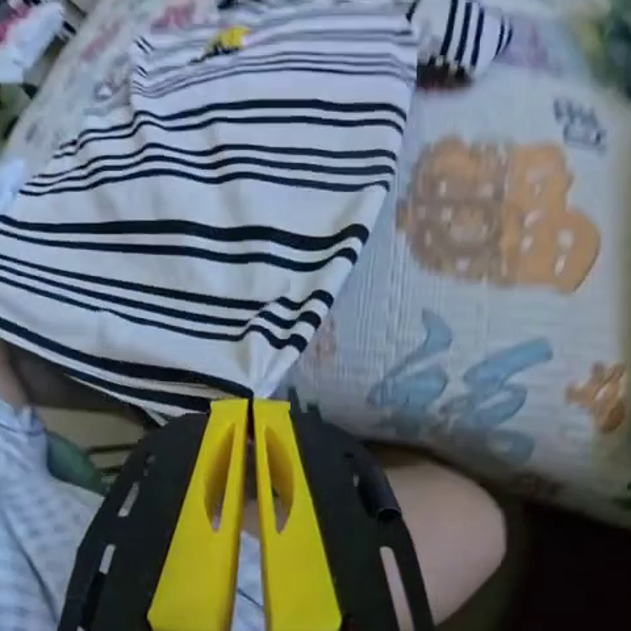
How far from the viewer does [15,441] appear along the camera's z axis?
344 mm

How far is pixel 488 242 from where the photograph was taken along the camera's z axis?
335mm

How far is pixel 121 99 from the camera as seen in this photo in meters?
0.612

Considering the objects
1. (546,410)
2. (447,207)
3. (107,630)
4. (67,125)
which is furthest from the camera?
(67,125)

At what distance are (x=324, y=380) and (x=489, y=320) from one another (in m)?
0.160

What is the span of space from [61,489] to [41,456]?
0.114 m

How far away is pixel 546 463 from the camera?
28.9 cm

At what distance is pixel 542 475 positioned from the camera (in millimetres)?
297

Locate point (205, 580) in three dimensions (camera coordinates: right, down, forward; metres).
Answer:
(-0.019, 0.048, 0.054)

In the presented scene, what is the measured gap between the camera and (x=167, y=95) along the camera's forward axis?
0.554 m

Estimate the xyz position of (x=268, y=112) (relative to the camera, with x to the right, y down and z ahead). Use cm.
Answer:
(-5.1, -27.3, 46.6)

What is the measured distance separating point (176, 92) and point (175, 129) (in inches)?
4.17

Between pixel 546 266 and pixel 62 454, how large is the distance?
1.978 ft

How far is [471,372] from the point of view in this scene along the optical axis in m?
0.300

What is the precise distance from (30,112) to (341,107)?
1.003 metres

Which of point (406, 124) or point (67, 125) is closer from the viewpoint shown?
point (406, 124)

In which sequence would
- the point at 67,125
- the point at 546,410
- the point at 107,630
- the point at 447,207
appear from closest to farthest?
1. the point at 107,630
2. the point at 546,410
3. the point at 447,207
4. the point at 67,125

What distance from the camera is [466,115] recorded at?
1.274 ft

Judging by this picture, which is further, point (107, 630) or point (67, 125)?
point (67, 125)

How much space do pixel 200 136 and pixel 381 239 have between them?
0.307 metres

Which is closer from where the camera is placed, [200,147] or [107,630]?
[107,630]

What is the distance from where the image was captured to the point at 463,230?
34.5 cm

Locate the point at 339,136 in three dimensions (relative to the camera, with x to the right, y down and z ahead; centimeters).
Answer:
(3.3, -21.1, 42.1)
